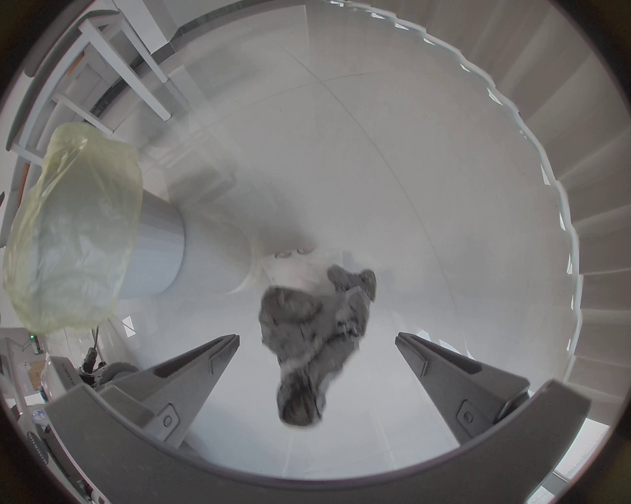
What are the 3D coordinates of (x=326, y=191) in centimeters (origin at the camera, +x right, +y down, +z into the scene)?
(1.7, -9.4, 25.4)

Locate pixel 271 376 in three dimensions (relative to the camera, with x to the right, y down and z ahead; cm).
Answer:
(-6.8, 19.4, 22.5)

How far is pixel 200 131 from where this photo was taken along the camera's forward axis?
0.29 m

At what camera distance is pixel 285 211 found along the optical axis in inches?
10.01

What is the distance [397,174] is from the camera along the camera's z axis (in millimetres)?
251

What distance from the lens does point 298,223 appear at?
0.25 metres

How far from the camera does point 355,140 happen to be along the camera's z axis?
262 mm

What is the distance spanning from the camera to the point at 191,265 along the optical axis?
25.5cm

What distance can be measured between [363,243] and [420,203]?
12.0 centimetres

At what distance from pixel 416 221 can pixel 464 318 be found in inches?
7.32

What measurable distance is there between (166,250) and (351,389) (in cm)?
37.2

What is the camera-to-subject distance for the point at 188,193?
0.27 metres

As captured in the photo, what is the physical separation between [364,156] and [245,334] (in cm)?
34.6

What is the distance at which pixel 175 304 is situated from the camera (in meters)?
0.25

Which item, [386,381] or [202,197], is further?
[202,197]

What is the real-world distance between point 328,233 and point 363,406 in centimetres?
28.5

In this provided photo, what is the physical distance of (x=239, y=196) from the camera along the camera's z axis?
0.861 ft

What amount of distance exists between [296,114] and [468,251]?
1.324ft

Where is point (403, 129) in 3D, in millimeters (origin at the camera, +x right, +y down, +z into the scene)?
(169, -237, 261)
